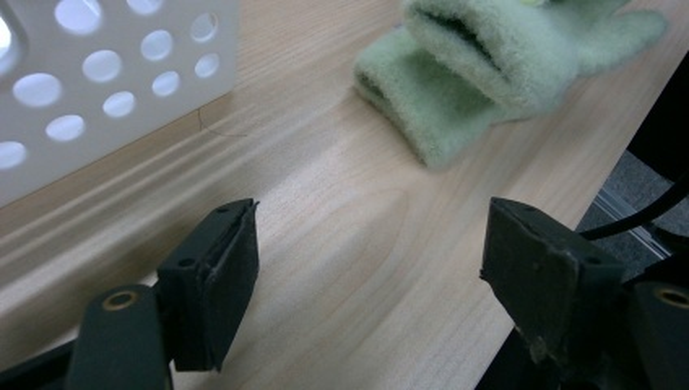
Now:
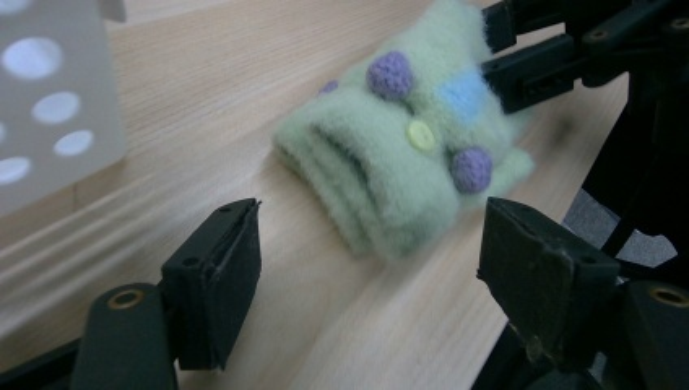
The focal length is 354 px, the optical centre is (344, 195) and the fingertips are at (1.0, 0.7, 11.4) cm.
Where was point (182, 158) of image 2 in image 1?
[276, 92]
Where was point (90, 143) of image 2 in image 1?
[216, 69]
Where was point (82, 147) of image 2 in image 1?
[210, 71]
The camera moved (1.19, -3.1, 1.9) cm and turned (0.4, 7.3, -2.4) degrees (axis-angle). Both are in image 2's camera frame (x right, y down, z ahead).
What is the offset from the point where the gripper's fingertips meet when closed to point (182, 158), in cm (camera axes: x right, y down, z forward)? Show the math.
In image 1: (276, 92)
Lens distortion: small
With the camera's turn undone = (276, 92) rotated by (-0.4, -7.3, 2.4) degrees = (233, 88)
Disparity in y = 88 − 158 = -70 px
Pixels from centre = 88 − 195 = -107 px
Depth = (focal length × move down − pixels from centre × move ahead) ÷ disparity = (354 × (-3.1) − (-107) × 1.9) ÷ (-70) = (-1097.4 − (-203.3)) ÷ (-70) = -894.1 ÷ (-70) = 12.8 cm
Right of the camera = (x − centre x) × depth ÷ focal length = (182 − 344) × 12.8 ÷ 354 = -5.9 cm
Down from the camera = (y − centre y) × depth ÷ focal length = (158 − 195) × 12.8 ÷ 354 = -1.3 cm
From the fingertips = (right, down, depth) − fingertips = (-5.9, -1.3, 12.8) − (1.0, 0.7, 11.4) = (-6.9, -2.0, 1.4) cm
Would the fingertips close on that exact spot? no
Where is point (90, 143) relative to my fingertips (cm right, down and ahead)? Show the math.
In image 1: (216, 69)
Lens distortion: small
With the camera's turn undone = (216, 69) rotated by (-0.4, -7.3, 2.4) degrees = (168, 58)
Disparity in y = 58 − 143 = -85 px
Pixels from centre = 58 − 195 = -137 px
Depth = (focal length × move down − pixels from centre × move ahead) ÷ disparity = (354 × (-3.1) − (-137) × 1.9) ÷ (-85) = (-1097.4 − (-260.3)) ÷ (-85) = -837.1 ÷ (-85) = 9.8 cm
Right of the camera = (x − centre x) × depth ÷ focal length = (90 − 344) × 9.8 ÷ 354 = -7.0 cm
Down from the camera = (y − centre y) × depth ÷ focal length = (143 − 195) × 9.8 ÷ 354 = -1.4 cm
From the fingertips = (right, down, depth) − fingertips = (-7.0, -1.4, 9.8) − (1.0, 0.7, 11.4) = (-8.0, -2.1, -1.6) cm
Would the fingertips close on that exact spot? no
